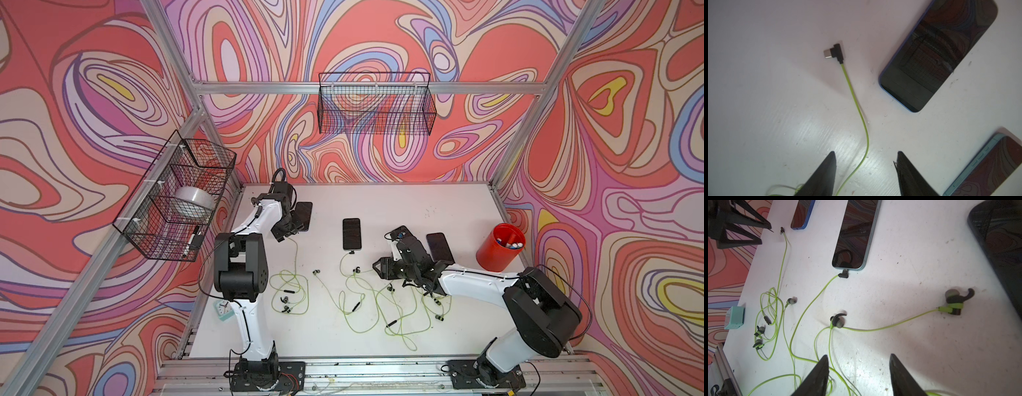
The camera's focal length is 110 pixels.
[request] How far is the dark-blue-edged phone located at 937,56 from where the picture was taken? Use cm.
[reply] The dark-blue-edged phone located at 937,56 sits about 12.9 cm away.
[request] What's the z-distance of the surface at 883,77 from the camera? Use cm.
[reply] The camera is 12.9 cm from the surface at 883,77.
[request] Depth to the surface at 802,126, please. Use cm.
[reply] 13.8 cm or so.
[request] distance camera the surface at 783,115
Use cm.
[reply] The surface at 783,115 sits about 13.3 cm away.
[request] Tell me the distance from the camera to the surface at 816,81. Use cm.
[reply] Around 12.8 cm.
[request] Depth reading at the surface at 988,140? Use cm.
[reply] Looks like 17.4 cm.
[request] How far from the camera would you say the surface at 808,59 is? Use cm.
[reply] I'd estimate 12.3 cm.
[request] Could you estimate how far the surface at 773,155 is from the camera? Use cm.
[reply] The camera is 14.3 cm from the surface at 773,155.
